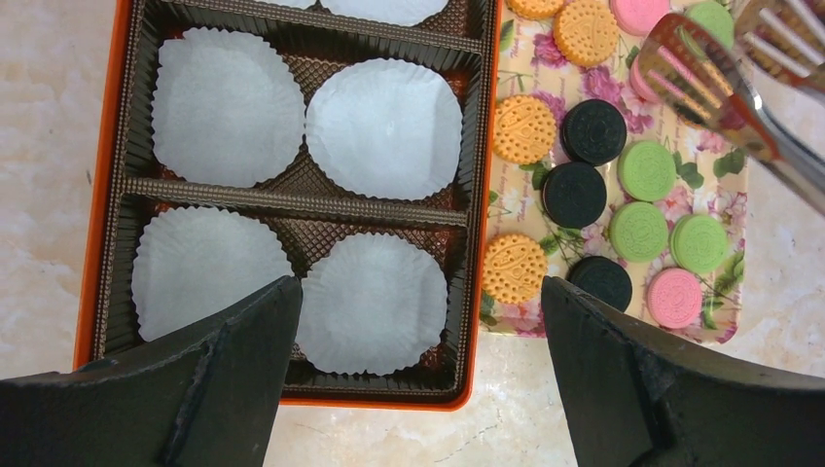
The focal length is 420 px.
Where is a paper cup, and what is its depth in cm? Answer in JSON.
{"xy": [228, 102], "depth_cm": 26.6}
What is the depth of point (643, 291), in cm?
31.1
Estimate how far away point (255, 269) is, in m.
0.256
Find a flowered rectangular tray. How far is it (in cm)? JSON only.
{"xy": [537, 73], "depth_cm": 30.2}
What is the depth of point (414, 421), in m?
0.284
